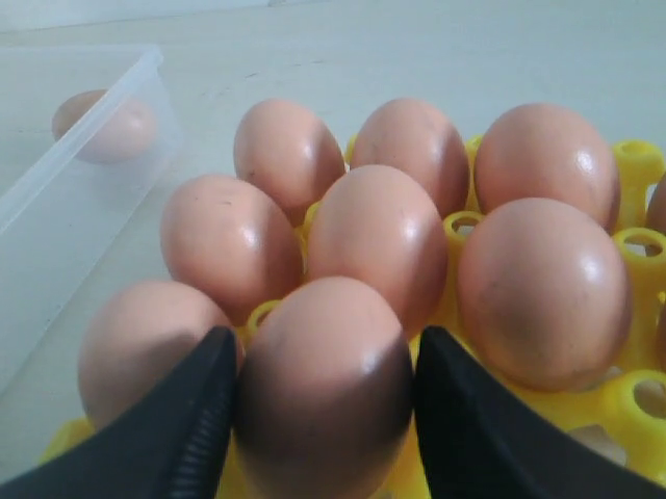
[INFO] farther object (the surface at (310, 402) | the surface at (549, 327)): The surface at (549, 327).
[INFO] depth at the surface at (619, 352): 13 centimeters.
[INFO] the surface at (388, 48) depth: 36 centimeters.
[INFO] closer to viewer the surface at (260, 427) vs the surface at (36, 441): The surface at (260, 427).
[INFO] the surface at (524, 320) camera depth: 12 centimeters.
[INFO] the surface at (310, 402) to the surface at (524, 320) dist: 6 centimeters.
